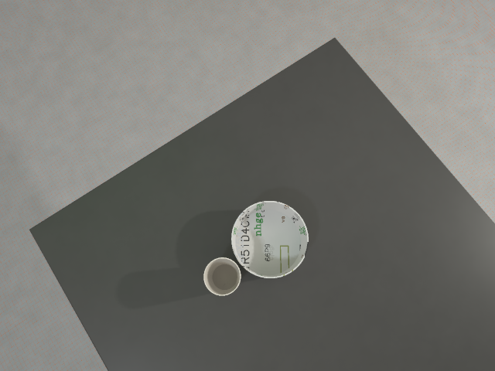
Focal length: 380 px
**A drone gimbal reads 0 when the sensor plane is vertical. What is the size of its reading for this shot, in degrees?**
76 deg

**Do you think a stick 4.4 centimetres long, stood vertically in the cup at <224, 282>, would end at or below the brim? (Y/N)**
Y

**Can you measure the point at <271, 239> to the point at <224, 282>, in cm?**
9.3 centimetres

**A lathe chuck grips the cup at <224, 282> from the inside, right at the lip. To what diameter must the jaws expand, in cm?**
4.6 centimetres

